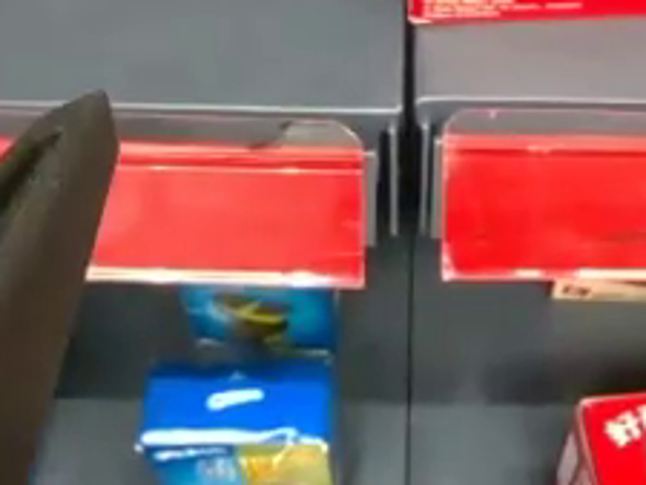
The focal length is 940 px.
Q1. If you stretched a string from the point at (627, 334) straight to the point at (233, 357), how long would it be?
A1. 10.5 in

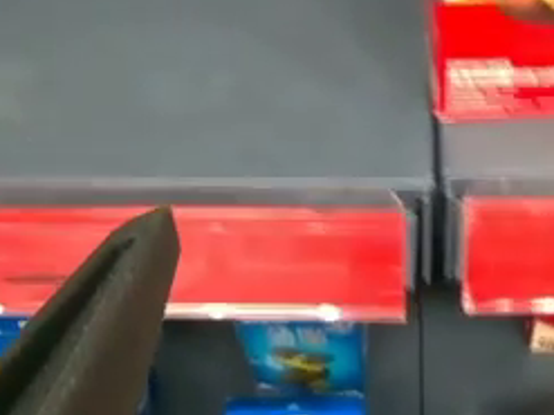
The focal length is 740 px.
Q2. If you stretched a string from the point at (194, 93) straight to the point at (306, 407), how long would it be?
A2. 11.0 in

